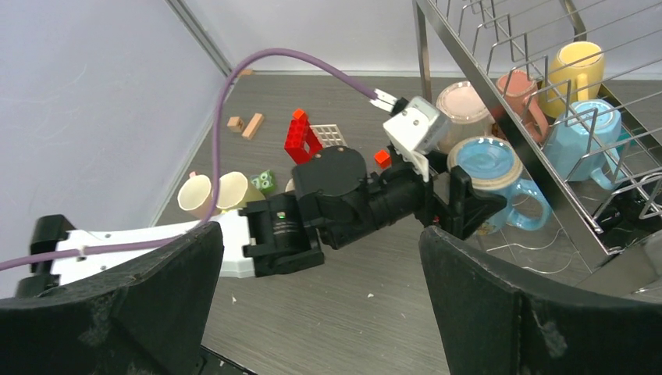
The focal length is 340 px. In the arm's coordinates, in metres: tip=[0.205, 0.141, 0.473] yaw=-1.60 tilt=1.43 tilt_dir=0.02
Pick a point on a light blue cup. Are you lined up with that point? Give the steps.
Light blue cup: pixel (483, 154)
Where the gripper would land, going straight down: (422, 348)
Offset right in the picture: about 0.120 m
Offset up in the picture: about 0.186 m
Picture right, in the arm's axes = (cos(yaw), sin(yaw)) = (cos(-1.60), sin(-1.60)) = (-0.029, -1.000)
Picture up, in the arm's axes = (-sin(yaw), cos(yaw)) = (1.000, -0.029)
Move = offset right * picture right + offset up * picture up = 0.120 * (-0.029, -1.000) + 0.186 * (1.000, -0.029) = (0.183, -0.125) m
Target = tip + move = (0.205, 0.141) + (0.183, -0.125) = (0.388, 0.016) m
Length of the move = sqrt(0.183^2 + (-0.125)^2) = 0.222 m
Lined up (within 0.02 m)? 0.222 >= 0.02, so no
